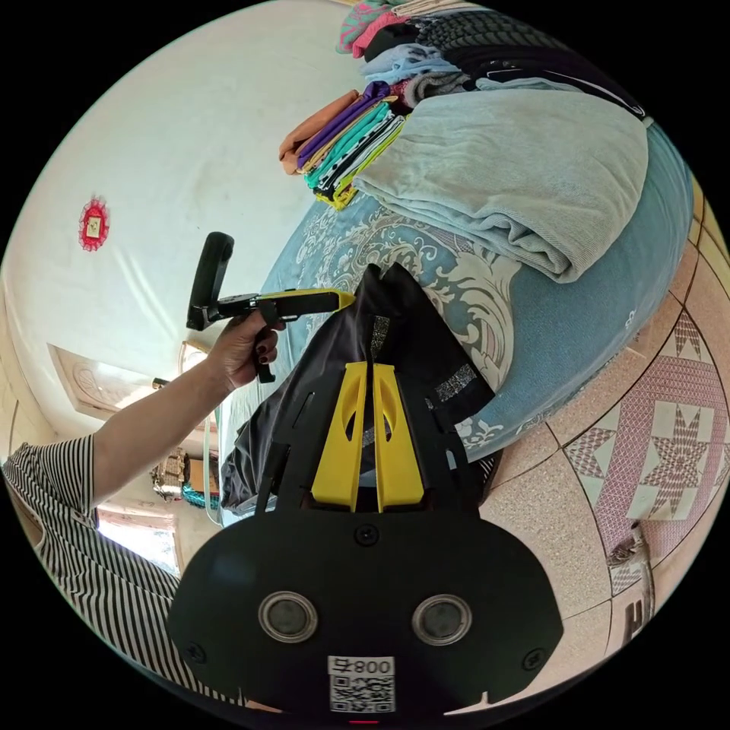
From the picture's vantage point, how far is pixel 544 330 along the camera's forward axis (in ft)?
0.507

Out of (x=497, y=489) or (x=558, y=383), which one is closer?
(x=558, y=383)

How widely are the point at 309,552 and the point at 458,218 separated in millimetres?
298

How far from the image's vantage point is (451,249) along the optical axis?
23.1 centimetres

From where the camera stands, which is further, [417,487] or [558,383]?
[558,383]

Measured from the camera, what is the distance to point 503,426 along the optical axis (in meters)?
0.213

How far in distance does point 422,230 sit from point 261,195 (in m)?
0.982

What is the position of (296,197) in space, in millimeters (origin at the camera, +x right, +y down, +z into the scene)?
(-347, -858, 806)

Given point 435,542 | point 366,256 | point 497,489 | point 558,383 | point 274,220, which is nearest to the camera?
point 435,542

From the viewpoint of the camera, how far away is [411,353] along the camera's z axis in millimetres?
236

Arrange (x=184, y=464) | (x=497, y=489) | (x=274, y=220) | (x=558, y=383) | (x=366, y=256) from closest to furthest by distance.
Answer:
(x=558, y=383) < (x=366, y=256) < (x=497, y=489) < (x=274, y=220) < (x=184, y=464)

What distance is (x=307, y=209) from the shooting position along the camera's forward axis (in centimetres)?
87.5

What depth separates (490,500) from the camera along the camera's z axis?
65.6cm

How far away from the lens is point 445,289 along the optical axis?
231 mm

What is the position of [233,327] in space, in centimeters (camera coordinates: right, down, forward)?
(-17.1, -5.8, 23.9)

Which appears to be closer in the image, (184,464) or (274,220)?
(274,220)

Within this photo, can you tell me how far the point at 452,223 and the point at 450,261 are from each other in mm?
53

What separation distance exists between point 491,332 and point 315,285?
46.6 cm

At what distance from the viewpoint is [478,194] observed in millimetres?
173

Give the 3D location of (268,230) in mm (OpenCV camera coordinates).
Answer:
(-511, -731, 892)

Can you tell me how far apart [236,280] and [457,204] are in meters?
1.246

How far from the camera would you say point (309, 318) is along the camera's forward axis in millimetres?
505

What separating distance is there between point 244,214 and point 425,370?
1169 millimetres
